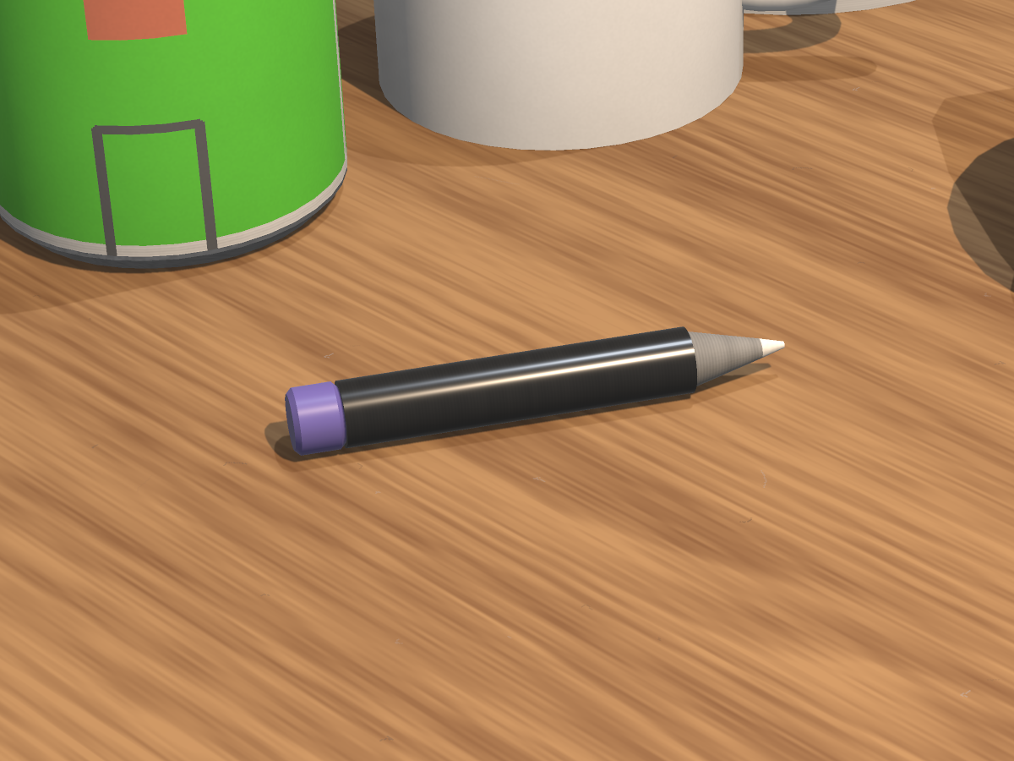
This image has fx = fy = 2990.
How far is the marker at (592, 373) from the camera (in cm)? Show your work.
Actual size ≈ 9.3 cm
Edge pixels: (287, 423), (783, 343)
Size in pixels = √((783 − 287)² + (423 − 343)²) = 502 px
Depth = focal length × actual size / size in pixels = 2990 × 9.3 / 502 = 55.4 cm
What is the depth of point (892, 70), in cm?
66.2
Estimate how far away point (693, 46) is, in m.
0.635
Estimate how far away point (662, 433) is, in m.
0.539
